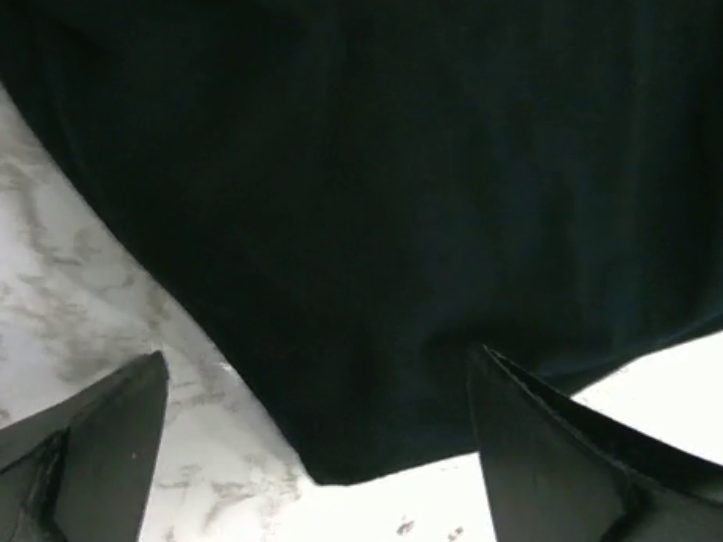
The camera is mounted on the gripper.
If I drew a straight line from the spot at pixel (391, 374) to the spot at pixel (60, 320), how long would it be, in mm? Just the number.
88
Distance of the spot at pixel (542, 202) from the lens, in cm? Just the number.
17.9
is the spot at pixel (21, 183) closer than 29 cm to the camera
Yes.
